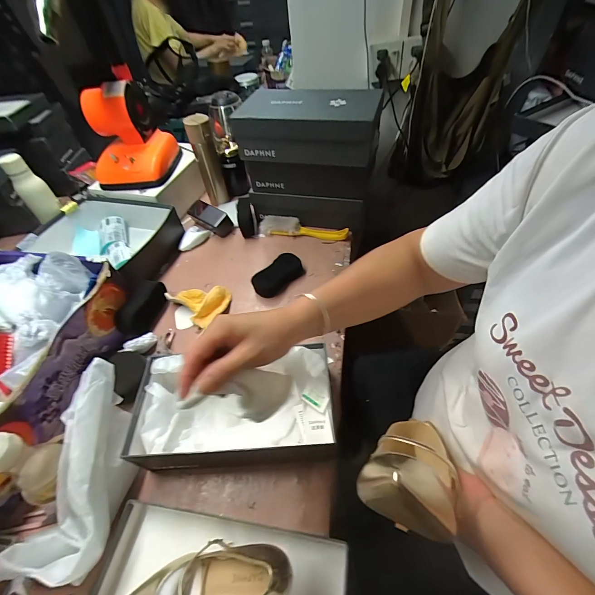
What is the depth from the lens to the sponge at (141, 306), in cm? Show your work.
Edges: (164, 284), (123, 336)
Physical size parallel to the image plane ≈ 14.4 cm
Size in pixels = √((164 - 123)² + (336 - 284)²) = 66 px
Focal length ≈ 310 px
Distance = focal length · physical size / size in pixels = 310 · 14.4 / 66 = 67.6 cm
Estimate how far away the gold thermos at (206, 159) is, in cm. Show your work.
Edges: (194, 113), (218, 205)
Physical size parallel to the image plane ≈ 26.1 cm
Size in pixels = √((218 - 194)² + (205 - 113)²) = 95 px
Distance = focal length · physical size / size in pixels = 310 · 26.1 / 95 = 85.2 cm
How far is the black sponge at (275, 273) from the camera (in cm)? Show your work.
Edges: (256, 293), (300, 259)
Physical size parallel to the image plane ≈ 12.9 cm
Size in pixels = √((300 - 256)² + (293 - 259)²) = 56 px
Distance = focal length · physical size / size in pixels = 310 · 12.9 / 56 = 71.4 cm
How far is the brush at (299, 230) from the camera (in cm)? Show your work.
Edges: (259, 225), (351, 233)
Physical size parallel to the image plane ≈ 24.4 cm
Size in pixels = √((351 - 259)² + (233 - 225)²) = 92 px
Distance = focal length · physical size / size in pixels = 310 · 24.4 / 92 = 82.2 cm
